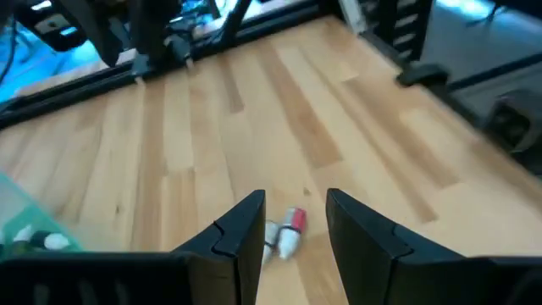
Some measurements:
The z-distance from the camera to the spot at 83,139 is 463 mm.
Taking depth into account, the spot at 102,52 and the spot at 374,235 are 243 mm apart.
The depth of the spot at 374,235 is 67 mm.
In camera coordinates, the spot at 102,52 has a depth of 218 mm.
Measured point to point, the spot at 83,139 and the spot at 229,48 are 319 mm apart.
